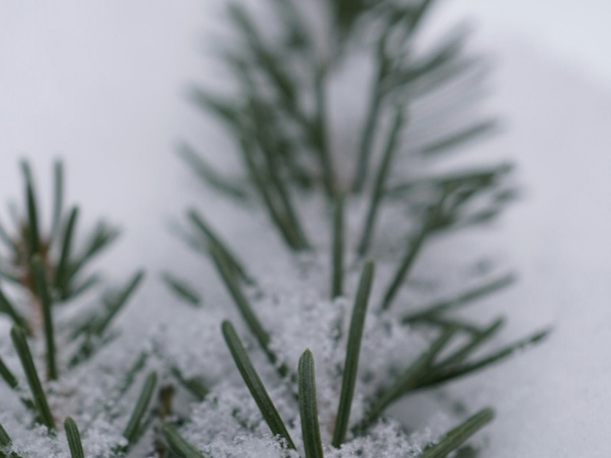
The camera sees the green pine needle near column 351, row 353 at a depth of 70 millimetres.
